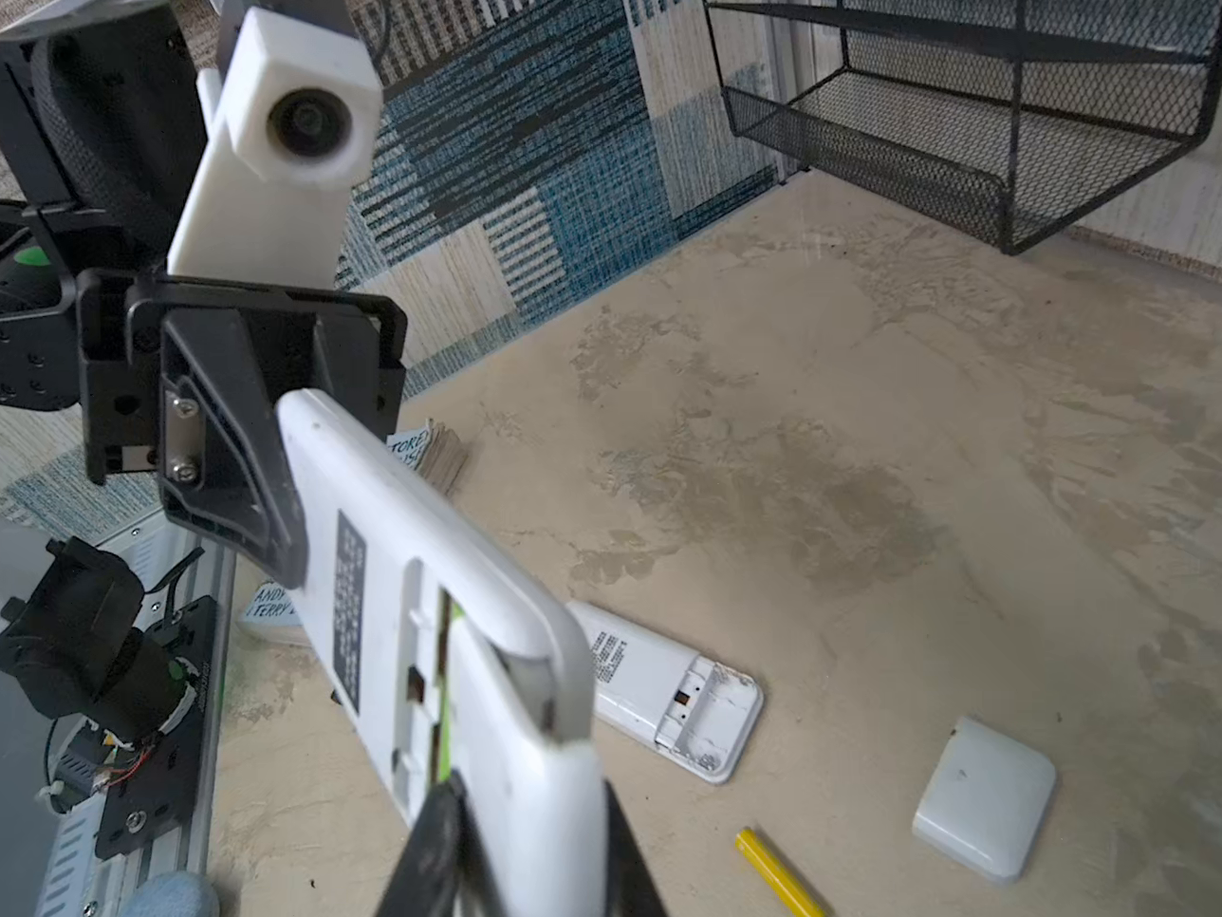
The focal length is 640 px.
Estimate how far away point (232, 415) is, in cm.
16.8
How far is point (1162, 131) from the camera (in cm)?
37.9
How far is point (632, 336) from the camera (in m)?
0.610
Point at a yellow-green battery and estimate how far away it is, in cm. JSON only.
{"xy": [446, 747], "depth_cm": 9.9}
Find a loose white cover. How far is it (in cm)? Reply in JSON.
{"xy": [982, 796], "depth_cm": 26.5}
